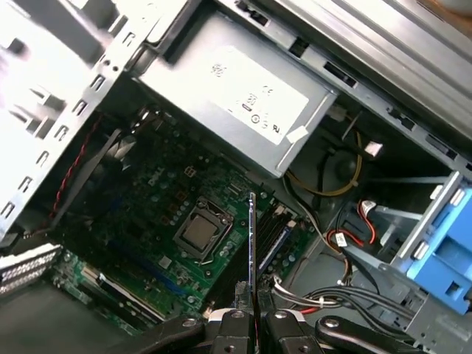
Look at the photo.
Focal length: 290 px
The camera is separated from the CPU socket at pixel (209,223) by 14.0 in.
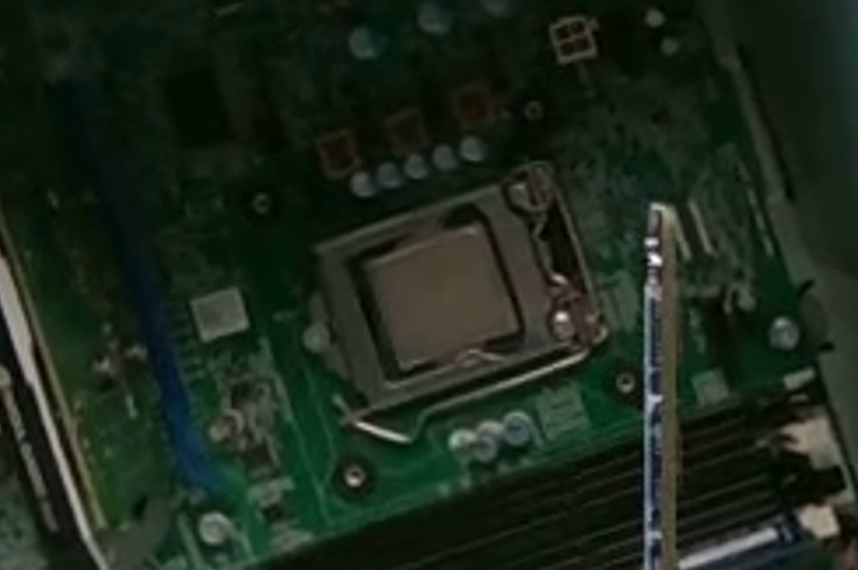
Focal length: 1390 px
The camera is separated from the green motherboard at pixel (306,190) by 14.2 in.
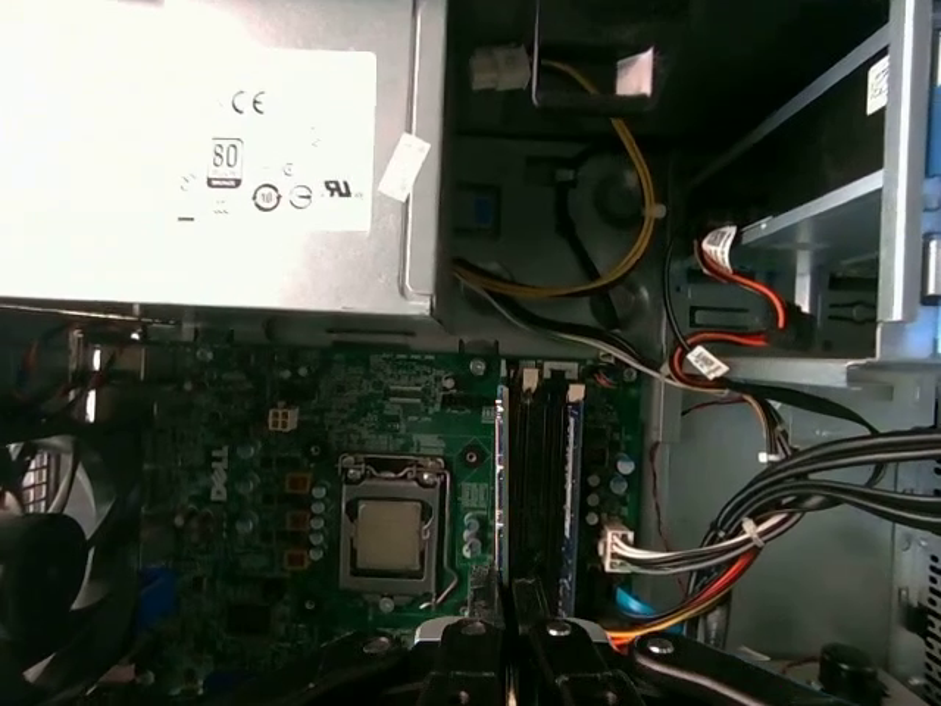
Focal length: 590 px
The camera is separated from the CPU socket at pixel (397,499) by 10.8 in.
